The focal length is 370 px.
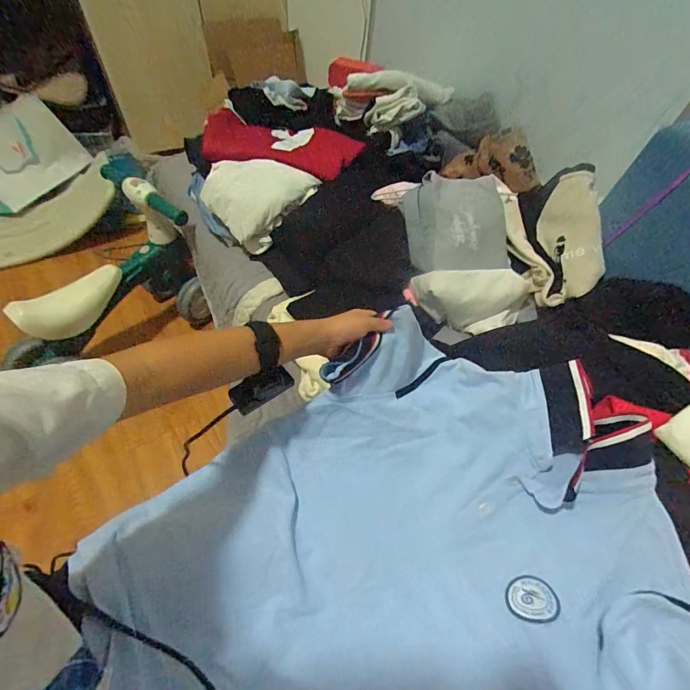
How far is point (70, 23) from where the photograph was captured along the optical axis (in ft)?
4.103

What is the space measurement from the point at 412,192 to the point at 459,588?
60.3 cm

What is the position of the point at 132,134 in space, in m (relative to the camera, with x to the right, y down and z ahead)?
(-0.916, -0.907, 1.604)

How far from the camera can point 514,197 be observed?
70.8 cm

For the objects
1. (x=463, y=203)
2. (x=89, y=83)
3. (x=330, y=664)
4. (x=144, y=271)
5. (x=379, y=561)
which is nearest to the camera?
(x=330, y=664)

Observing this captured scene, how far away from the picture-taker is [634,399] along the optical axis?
1.579 ft

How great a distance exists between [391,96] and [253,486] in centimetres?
90.2

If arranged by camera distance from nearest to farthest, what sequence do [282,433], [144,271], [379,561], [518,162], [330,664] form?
1. [330,664]
2. [379,561]
3. [282,433]
4. [518,162]
5. [144,271]

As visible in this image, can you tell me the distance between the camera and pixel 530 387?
49.9cm

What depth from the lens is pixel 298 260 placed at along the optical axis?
785 mm

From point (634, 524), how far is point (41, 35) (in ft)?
6.871

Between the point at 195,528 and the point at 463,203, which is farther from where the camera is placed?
the point at 463,203

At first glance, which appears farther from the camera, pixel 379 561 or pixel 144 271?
pixel 144 271

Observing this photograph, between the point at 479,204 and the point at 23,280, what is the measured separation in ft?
5.091

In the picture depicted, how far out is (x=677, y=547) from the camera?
1.287 ft

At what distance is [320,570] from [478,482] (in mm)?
222

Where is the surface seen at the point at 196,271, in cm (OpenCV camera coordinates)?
(-43.5, -21.6, 109.0)

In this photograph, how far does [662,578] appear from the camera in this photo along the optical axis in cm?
37.3

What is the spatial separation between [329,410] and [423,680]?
28.9cm

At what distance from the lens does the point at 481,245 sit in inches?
25.81

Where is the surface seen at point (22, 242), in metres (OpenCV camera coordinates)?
(-1.241, -0.396, 1.433)

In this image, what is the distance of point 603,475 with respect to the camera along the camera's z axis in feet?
1.405
